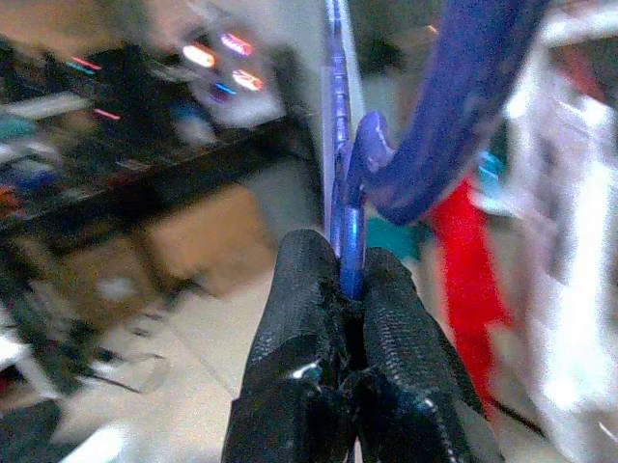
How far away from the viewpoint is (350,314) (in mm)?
69

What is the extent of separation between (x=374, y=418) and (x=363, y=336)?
1.3 centimetres

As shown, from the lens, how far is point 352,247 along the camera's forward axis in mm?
80

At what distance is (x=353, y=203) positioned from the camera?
83 mm

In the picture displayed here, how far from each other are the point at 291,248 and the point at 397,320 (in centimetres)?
2.9

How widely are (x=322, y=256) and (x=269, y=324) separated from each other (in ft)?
0.074

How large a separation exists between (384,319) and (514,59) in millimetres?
43

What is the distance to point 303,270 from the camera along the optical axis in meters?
0.077

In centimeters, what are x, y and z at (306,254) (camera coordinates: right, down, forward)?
(0.0, 0.6, 8.2)

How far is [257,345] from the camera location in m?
0.065

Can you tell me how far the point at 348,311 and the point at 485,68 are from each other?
4.4cm

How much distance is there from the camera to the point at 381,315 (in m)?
0.065

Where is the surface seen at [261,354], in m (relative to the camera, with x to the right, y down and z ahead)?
(-0.007, 0.020, 0.062)

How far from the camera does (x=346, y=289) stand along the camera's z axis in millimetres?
77

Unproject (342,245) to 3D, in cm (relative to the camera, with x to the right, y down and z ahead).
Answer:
(0.7, 0.4, 8.1)

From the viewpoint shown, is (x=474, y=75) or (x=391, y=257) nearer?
(x=474, y=75)

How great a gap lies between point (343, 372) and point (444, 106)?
43mm

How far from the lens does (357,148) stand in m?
0.073

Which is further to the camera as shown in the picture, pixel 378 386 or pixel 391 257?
pixel 391 257

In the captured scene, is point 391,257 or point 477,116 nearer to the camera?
point 477,116

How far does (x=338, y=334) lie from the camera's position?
0.062 meters
